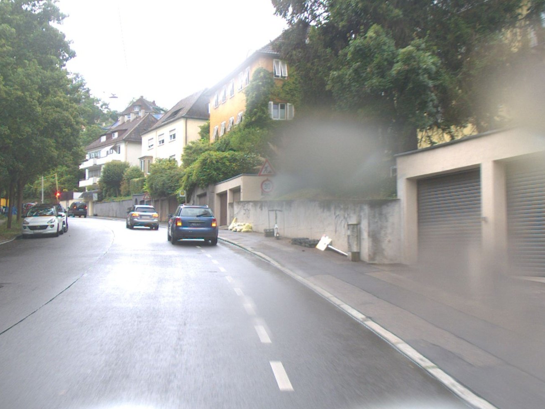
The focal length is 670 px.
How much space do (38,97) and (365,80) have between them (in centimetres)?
1082

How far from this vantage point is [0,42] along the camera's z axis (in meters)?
16.0

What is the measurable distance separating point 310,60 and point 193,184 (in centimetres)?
2776

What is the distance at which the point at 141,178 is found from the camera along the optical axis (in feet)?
252

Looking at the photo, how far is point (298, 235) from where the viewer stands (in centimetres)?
2593

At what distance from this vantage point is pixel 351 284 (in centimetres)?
1301

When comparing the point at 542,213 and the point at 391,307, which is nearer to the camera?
the point at 391,307

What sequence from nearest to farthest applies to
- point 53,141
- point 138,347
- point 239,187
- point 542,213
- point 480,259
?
point 138,347 < point 542,213 < point 480,259 < point 53,141 < point 239,187

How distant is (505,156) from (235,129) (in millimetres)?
44054

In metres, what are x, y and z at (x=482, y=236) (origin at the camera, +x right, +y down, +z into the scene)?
(4.58, 0.66, 14.71)

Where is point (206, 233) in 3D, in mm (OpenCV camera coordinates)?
(-2406, 1014, 24304)

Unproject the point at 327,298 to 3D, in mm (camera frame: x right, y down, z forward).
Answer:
(953, 1543, 11598)

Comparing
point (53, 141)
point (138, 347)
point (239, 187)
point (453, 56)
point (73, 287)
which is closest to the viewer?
point (138, 347)

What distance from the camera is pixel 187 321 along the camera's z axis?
8.84 meters

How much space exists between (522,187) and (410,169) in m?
3.89

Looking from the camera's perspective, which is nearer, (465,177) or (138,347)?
(138,347)

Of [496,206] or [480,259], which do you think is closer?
[496,206]

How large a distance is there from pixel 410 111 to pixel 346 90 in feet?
7.50

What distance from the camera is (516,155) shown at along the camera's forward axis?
44.6ft

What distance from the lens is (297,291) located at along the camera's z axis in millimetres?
12450

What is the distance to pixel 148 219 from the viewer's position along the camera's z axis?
4080 cm

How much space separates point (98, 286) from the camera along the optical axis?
12277mm

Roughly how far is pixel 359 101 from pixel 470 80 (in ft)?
18.4
